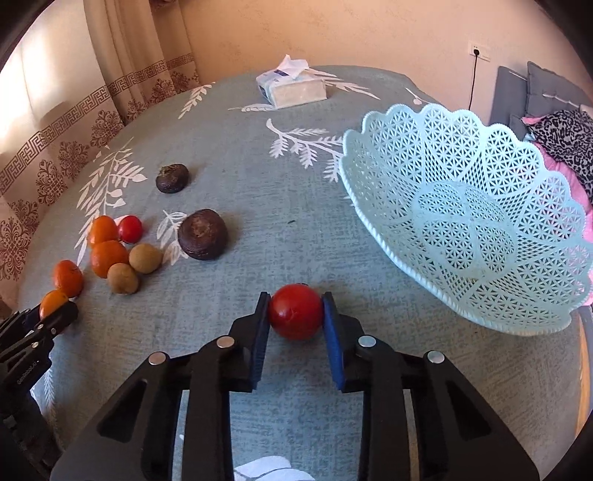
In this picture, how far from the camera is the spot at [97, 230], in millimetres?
170 millimetres.
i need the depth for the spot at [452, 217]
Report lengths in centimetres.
14.9 centimetres.
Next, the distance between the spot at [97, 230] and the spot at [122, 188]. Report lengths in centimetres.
12.2 centimetres.
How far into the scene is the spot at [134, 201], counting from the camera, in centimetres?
23.1 centimetres.
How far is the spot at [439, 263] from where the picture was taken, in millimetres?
132 millimetres.
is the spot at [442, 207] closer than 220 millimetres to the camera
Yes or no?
Yes.
